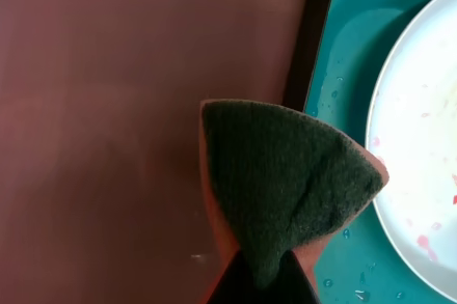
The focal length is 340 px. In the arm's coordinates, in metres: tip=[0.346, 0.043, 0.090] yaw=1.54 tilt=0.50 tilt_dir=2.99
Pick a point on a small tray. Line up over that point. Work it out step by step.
Small tray: at (378, 301)
Spot straight below the gripper: (250, 216)
Gap right in the image ≈ 0.075 m
Gap up in the image ≈ -0.050 m
Image right, in the arm's axes = (cos(yaw), sin(yaw)) = (cos(1.54), sin(1.54)) = (0.031, 1.000)
Image up, in the arm's axes = (-sin(yaw), cos(yaw)) = (-1.000, 0.031)
Move = gap right × image right + gap up × image up = 0.075 × (0.031, 1.000) + (-0.050) × (-1.000, 0.031) = (0.052, 0.073) m
New position = tip + move = (0.346, 0.043) + (0.052, 0.073) = (0.398, 0.116) m
Distance to move = √(0.052² + 0.073²) = 0.090 m
Already lined up (within 0.02 m)? 0.090 ≥ 0.02, so no
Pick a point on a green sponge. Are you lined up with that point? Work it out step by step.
Green sponge: at (295, 180)
Spot straight below the gripper: (250, 216)
Gap right in the image ≈ 0.008 m
Gap up in the image ≈ 0.025 m
Image right, in the arm's axes = (cos(yaw), sin(yaw)) = (cos(1.54), sin(1.54)) = (0.031, 1.000)
Image up, in the arm's axes = (-sin(yaw), cos(yaw)) = (-1.000, 0.031)
Move = gap right × image right + gap up × image up = 0.008 × (0.031, 1.000) + 0.025 × (-1.000, 0.031) = (-0.025, 0.009) m
New position = tip + move = (0.346, 0.043) + (-0.025, 0.009) = (0.321, 0.052) m
Distance to move = √((-0.025)² + 0.009²) = 0.027 m
Lined up (within 0.02 m)? 0.027 ≥ 0.02, so no
